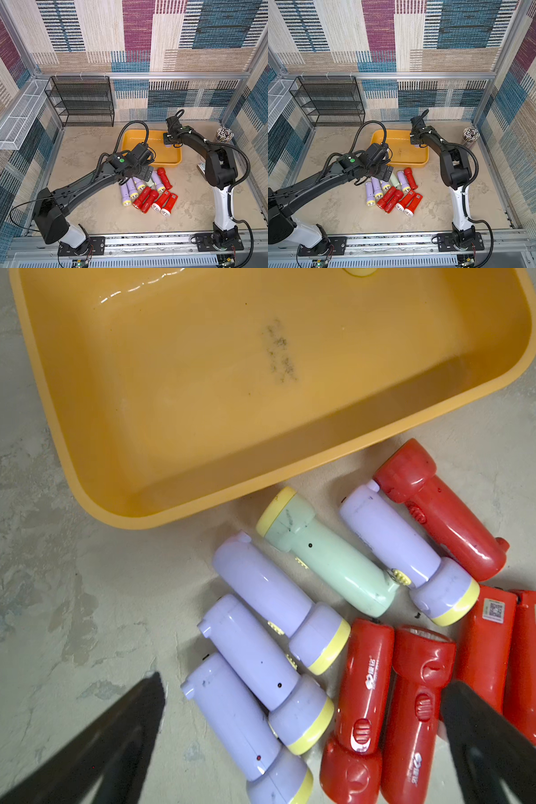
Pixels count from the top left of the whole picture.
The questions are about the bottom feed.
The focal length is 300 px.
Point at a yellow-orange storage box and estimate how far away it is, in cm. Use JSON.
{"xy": [262, 385], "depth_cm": 27.9}
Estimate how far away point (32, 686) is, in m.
0.26
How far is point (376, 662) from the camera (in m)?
0.22
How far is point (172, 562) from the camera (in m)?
0.27
